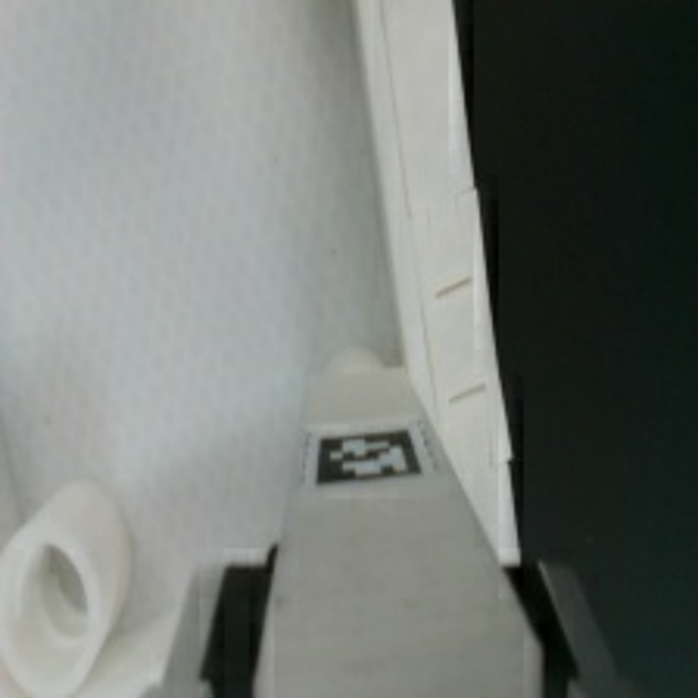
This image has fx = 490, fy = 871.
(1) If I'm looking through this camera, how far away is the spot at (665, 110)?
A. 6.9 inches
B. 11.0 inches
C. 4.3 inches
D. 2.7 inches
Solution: A
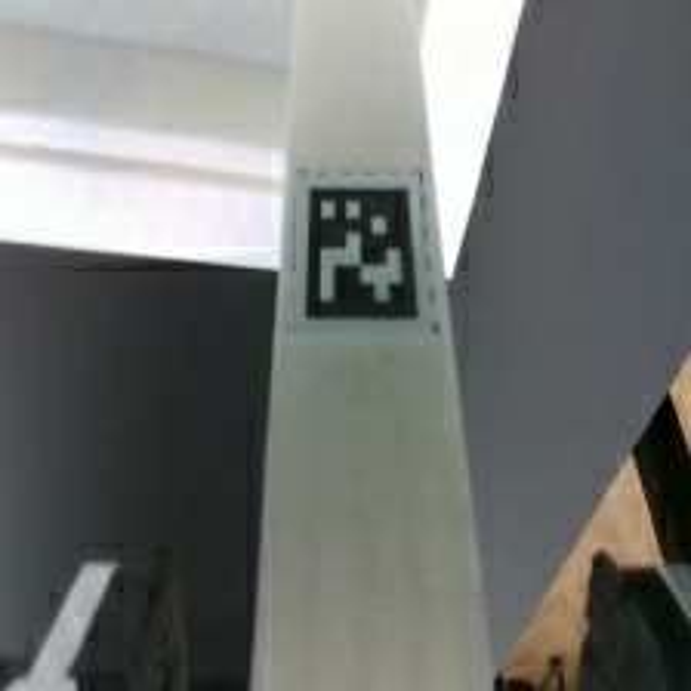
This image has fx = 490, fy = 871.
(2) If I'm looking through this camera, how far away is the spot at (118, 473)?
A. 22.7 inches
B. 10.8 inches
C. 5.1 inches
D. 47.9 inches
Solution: B
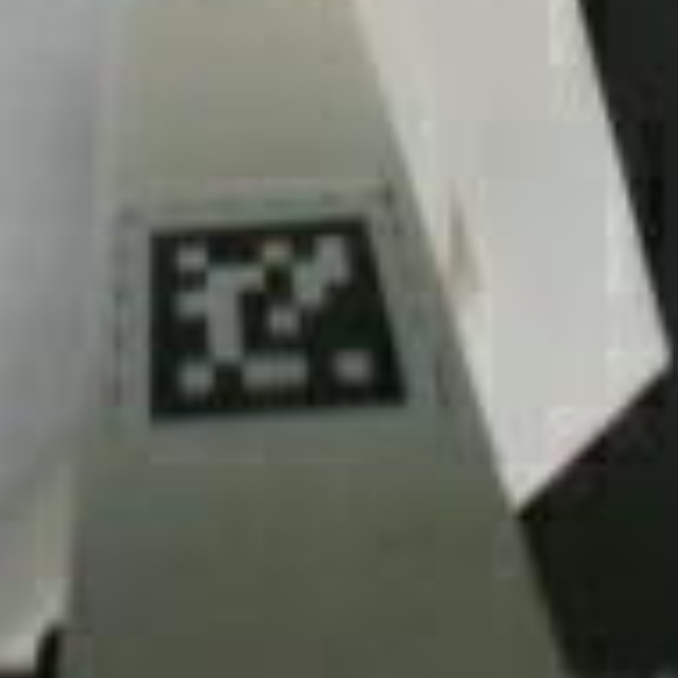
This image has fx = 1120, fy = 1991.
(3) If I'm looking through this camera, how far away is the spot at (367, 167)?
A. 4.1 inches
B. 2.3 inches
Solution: A
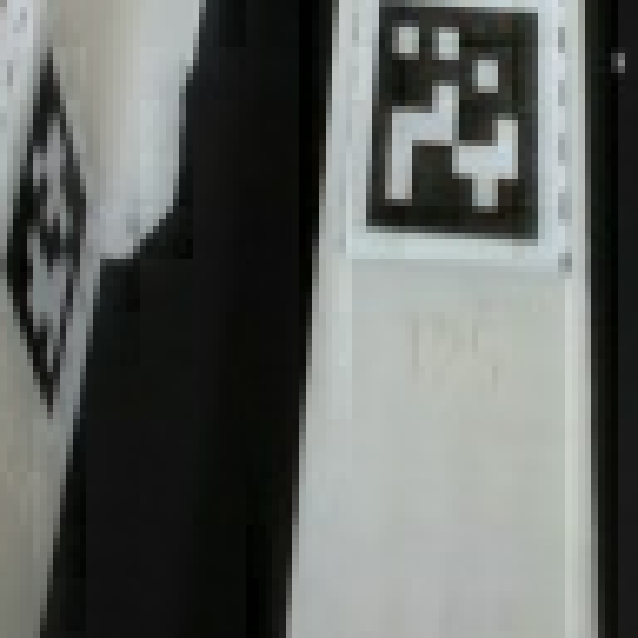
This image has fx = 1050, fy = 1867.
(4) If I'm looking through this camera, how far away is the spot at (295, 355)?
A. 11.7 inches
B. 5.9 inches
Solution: B
